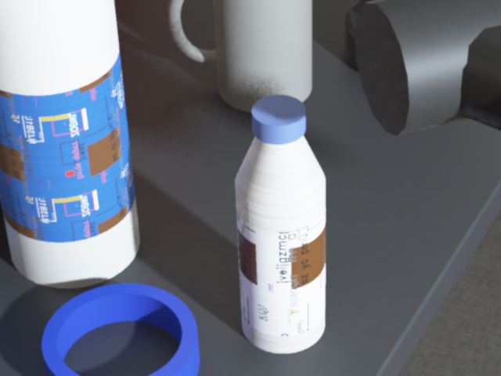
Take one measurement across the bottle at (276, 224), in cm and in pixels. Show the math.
Physical span ≈ 5.1 cm
Edges: (237, 224), (325, 224)
Span in pixels = 325 - 237 = 88 px
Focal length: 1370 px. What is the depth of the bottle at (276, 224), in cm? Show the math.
Depth = focal length · physical span / span in pixels = 1370 · 5.1 / 88 = 79.4 cm
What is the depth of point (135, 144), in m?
1.021
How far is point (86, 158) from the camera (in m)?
0.840
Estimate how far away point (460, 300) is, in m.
2.165
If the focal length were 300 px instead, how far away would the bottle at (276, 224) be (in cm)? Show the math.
Depth = focal length · physical span / span in pixels = 300 · 5.1 / 88 = 17.4 cm
